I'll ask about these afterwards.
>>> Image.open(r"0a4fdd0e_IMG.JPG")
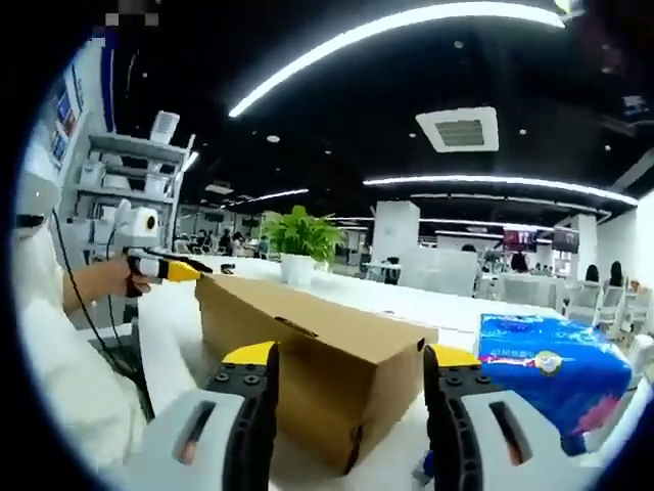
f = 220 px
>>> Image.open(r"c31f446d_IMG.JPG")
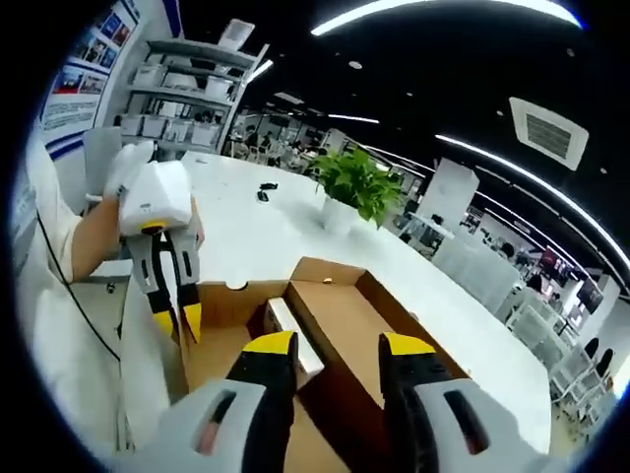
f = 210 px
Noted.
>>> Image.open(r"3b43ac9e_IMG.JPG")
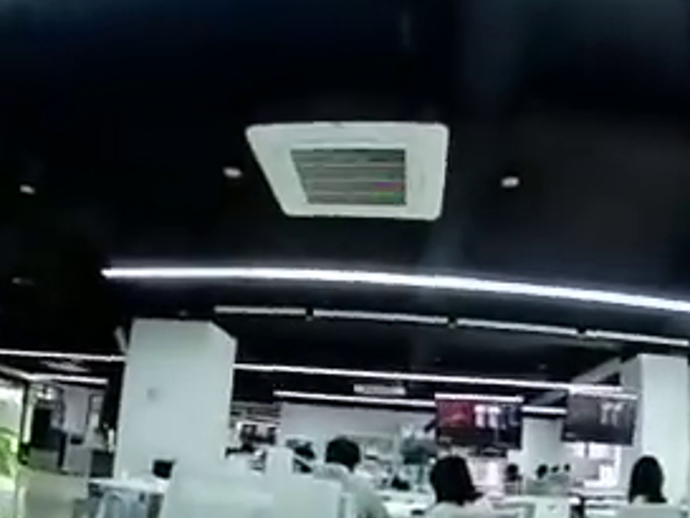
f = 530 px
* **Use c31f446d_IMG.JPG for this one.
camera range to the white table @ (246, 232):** 1.8 ft.
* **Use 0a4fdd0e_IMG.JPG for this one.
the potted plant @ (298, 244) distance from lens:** 2.8 ft.
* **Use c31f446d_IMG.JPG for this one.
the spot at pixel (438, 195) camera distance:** 16.7 ft.
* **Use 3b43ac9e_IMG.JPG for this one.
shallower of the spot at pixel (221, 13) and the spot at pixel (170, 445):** The spot at pixel (221, 13).
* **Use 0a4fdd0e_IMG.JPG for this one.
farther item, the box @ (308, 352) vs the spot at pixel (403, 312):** The spot at pixel (403, 312).
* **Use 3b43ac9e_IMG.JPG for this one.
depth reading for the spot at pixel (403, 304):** 14.7 ft.
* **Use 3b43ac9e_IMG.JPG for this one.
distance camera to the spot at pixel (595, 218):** 10.2 ft.
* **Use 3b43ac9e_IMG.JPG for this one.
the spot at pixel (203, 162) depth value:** 9.8 ft.
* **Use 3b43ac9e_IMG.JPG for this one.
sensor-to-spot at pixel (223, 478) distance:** 4.1 ft.
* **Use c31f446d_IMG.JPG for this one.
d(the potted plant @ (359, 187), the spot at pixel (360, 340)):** 1.8 ft.
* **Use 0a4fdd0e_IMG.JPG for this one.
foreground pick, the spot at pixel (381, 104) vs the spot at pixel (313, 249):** The spot at pixel (313, 249).
